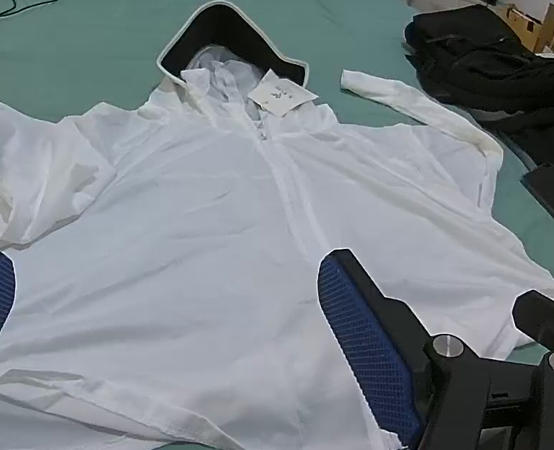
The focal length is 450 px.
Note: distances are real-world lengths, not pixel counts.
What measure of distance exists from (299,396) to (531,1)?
7.974 ft

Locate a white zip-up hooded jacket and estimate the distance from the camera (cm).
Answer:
[230,223], 40.5 cm

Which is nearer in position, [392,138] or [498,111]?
[392,138]

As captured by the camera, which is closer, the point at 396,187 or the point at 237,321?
the point at 237,321

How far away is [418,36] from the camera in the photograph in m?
0.861

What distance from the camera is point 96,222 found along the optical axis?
364mm

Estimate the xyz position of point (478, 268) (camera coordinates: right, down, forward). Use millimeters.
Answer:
(212, 53, 432)

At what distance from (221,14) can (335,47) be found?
315 mm

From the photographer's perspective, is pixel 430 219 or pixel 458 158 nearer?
pixel 430 219

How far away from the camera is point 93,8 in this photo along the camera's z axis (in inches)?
29.81

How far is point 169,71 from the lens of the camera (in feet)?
1.857

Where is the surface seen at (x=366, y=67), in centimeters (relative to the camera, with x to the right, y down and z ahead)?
(17.8, -28.4, 79.2)

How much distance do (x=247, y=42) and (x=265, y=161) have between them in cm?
23.7

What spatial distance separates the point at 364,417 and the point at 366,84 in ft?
1.772

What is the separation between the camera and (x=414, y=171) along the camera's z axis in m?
0.542

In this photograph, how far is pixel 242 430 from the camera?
26.8cm

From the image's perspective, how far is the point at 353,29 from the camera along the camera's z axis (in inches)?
37.77

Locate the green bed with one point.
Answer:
(100, 36)

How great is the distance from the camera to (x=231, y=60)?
2.088 feet
